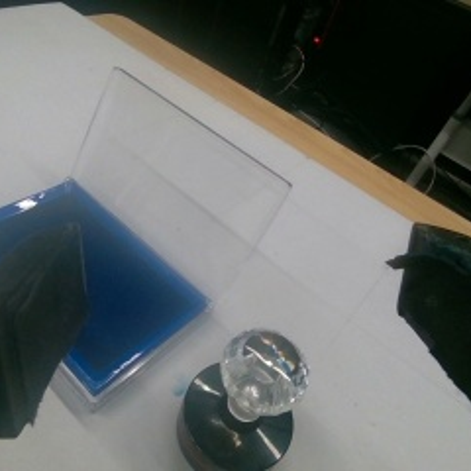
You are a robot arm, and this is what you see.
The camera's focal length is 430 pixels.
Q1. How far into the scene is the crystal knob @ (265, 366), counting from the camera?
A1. about 0.161 m

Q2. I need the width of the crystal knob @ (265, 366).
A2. about 0.033 m

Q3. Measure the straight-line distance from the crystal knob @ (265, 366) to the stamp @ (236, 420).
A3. about 0.042 m

